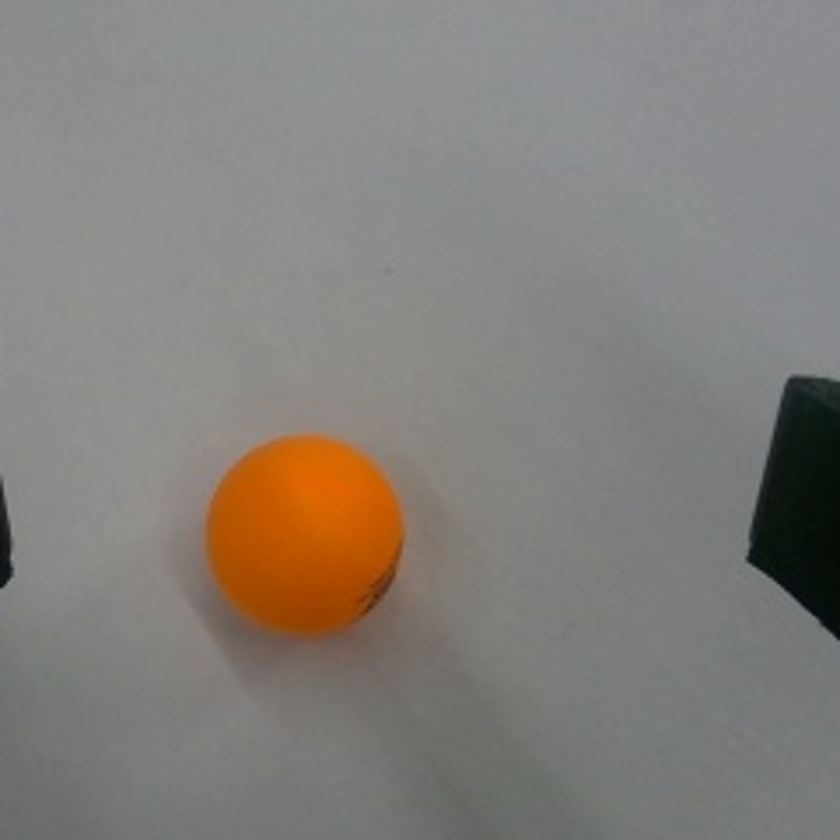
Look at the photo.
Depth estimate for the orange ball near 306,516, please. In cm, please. 14.2
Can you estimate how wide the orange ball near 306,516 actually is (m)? 0.037
